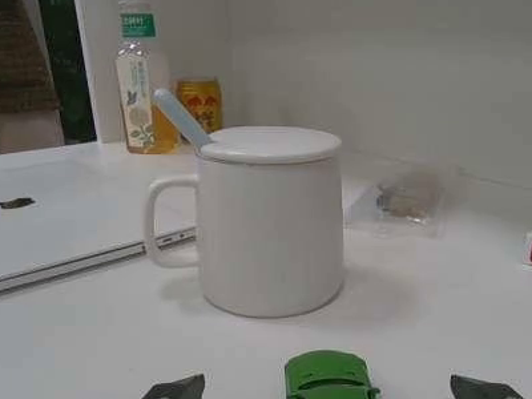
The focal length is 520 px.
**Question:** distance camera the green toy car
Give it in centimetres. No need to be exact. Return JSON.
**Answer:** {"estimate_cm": 20}

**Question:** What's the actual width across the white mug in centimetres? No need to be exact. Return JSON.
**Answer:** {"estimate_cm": 11}

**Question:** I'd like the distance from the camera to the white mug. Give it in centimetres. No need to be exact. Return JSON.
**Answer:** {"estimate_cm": 27}

